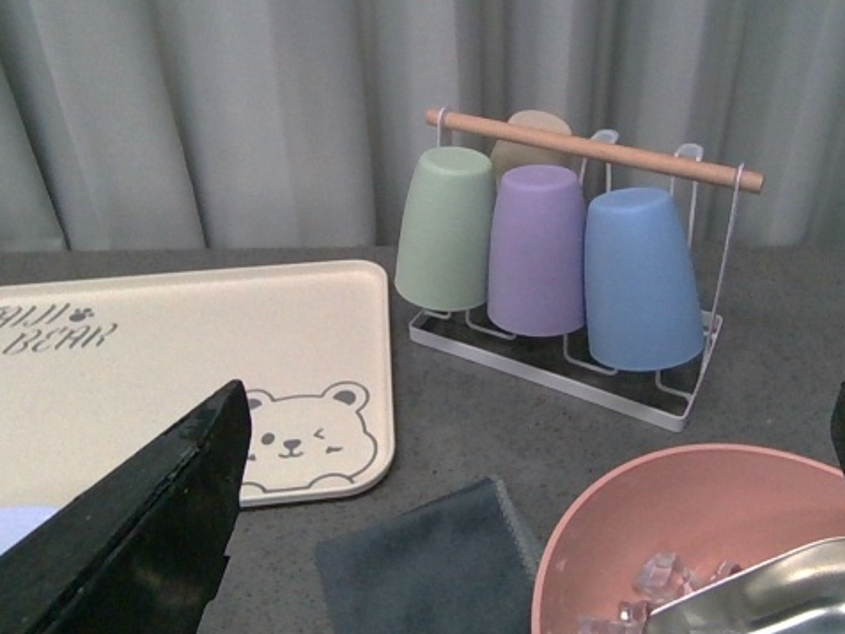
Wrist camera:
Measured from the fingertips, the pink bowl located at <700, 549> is 31.2 cm away.
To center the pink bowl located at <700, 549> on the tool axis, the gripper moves 10.9 cm to the right and 24.7 cm down.
